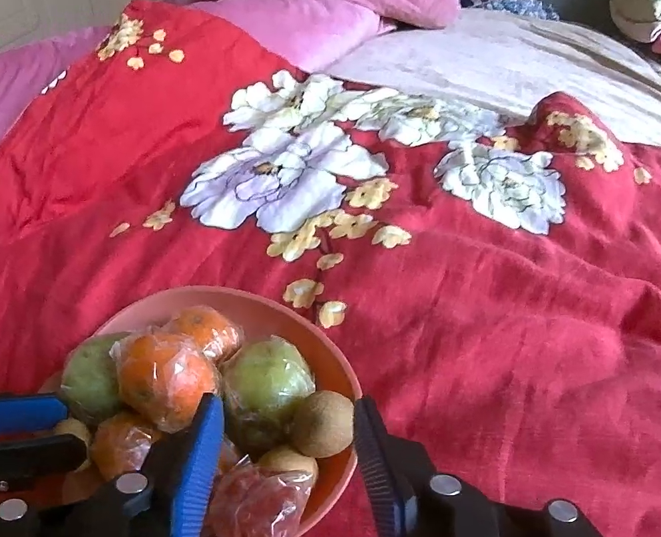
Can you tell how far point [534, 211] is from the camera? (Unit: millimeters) 264
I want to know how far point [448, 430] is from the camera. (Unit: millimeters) 158
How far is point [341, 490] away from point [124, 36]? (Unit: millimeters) 465
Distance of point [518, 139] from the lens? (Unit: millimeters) 357
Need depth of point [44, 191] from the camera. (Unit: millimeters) 319
